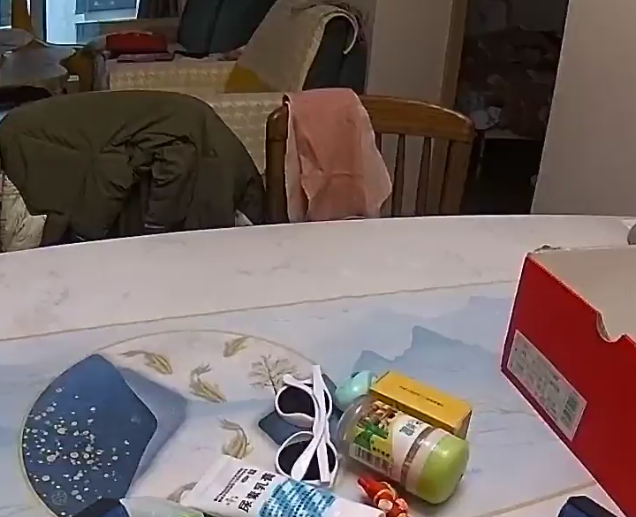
Depth reading at the surface at (503, 33)?
Answer: Somewhere near 438 centimeters.
Compute the depth of the surface at (98, 411) in camera coordinates.
Answer: About 47 centimeters.
How far does the surface at (343, 4) sit from the surface at (146, 288)?
Answer: Best guess: 190 centimeters.
How far into the scene is the surface at (146, 288), counting from the camera?
Answer: The depth is 64 centimeters.
am i right that the surface at (379, 51) is further from camera than the surface at (10, 326)
Reply YES or NO.
Answer: YES
